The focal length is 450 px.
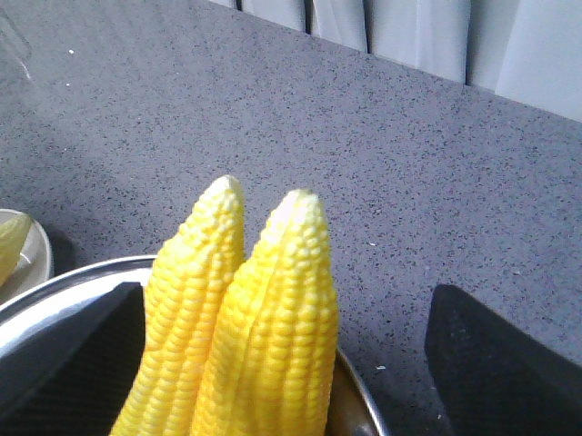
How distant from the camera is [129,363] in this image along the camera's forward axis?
0.110m

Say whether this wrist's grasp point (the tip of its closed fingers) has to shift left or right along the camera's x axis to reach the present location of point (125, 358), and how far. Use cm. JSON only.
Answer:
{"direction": "left", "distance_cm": 3.9}

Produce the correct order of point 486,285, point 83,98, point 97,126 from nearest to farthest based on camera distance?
point 486,285, point 97,126, point 83,98

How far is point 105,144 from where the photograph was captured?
50.0 cm

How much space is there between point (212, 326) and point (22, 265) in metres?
0.313

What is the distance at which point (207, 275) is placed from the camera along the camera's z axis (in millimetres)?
172

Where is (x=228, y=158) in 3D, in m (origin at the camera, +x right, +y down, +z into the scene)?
(-0.062, -0.046, 0.449)

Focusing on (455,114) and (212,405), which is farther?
(455,114)

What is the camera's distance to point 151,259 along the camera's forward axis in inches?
9.08

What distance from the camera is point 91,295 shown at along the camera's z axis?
232 mm

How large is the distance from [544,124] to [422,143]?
103mm

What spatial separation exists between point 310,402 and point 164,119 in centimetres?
42.1

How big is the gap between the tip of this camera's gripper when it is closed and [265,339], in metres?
0.024

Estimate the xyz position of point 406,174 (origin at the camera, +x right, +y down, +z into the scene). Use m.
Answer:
(0.101, -0.026, 0.392)

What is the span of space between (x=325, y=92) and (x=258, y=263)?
0.368 m

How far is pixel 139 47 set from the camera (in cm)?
61.2

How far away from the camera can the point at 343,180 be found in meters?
0.402

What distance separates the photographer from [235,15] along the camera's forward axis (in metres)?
0.611

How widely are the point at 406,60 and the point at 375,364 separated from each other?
326 mm

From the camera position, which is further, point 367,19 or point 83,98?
point 83,98

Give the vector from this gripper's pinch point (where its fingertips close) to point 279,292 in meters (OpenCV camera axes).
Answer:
(-0.003, -0.003, 0.019)

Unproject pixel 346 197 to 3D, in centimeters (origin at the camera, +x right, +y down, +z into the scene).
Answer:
(4.9, -0.6, 39.0)

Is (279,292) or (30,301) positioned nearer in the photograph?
(279,292)

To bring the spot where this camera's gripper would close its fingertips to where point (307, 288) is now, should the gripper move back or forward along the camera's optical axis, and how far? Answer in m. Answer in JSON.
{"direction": "forward", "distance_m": 0.020}

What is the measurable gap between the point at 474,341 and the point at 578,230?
0.290m

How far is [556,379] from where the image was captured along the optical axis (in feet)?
0.246

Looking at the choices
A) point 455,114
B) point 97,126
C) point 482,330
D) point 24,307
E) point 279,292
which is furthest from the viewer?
point 97,126
